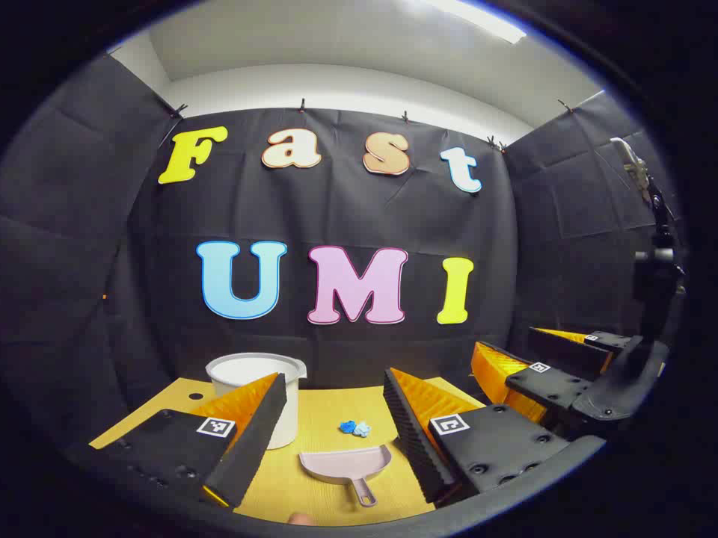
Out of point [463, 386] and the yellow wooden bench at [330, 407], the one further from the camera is point [463, 386].
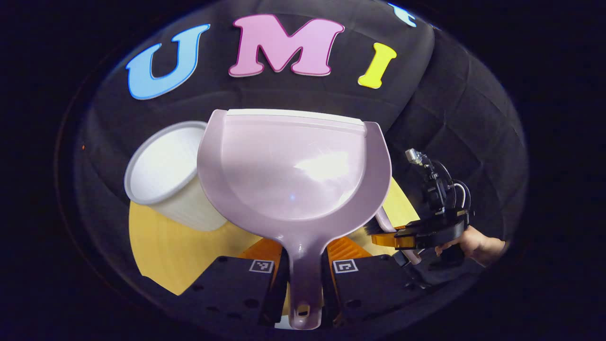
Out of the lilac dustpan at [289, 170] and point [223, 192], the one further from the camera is the lilac dustpan at [289, 170].
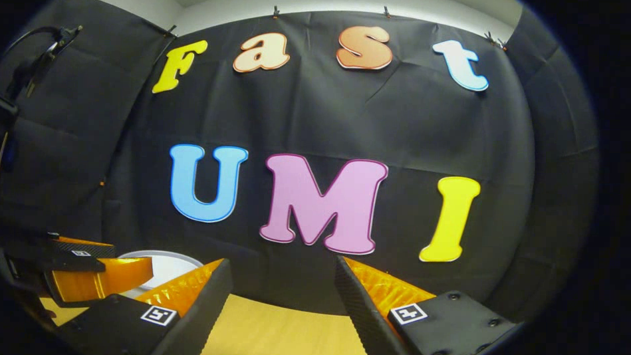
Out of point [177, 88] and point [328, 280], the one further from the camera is point [177, 88].
